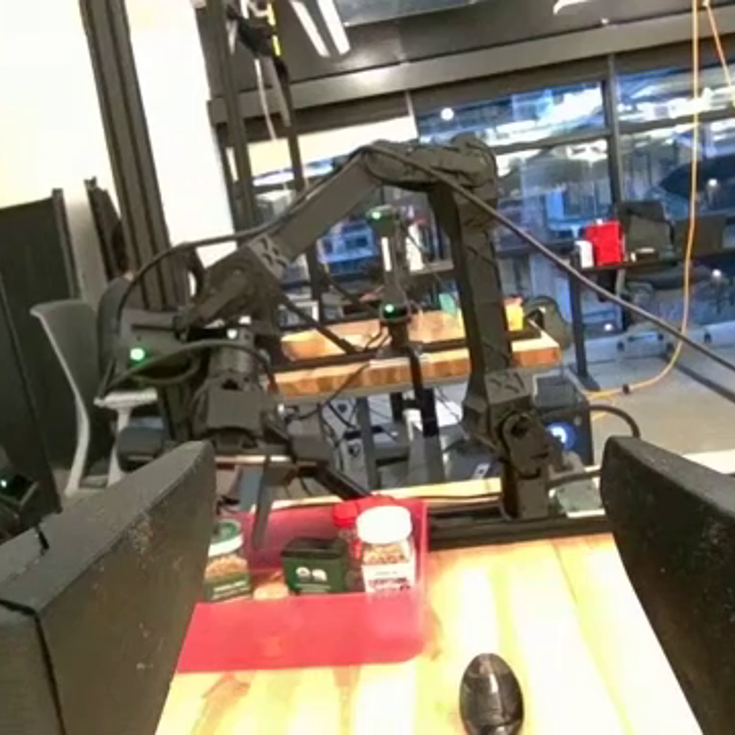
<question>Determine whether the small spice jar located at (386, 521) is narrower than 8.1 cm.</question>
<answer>Yes</answer>
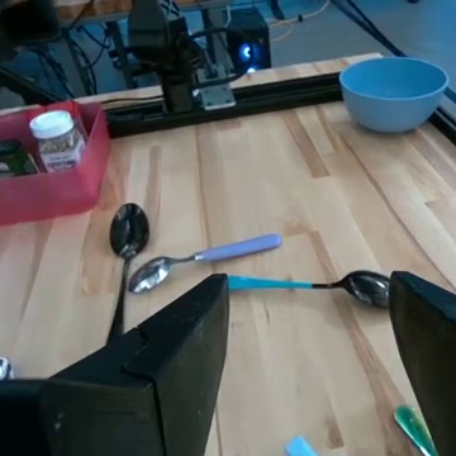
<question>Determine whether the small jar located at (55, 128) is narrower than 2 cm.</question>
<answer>No</answer>
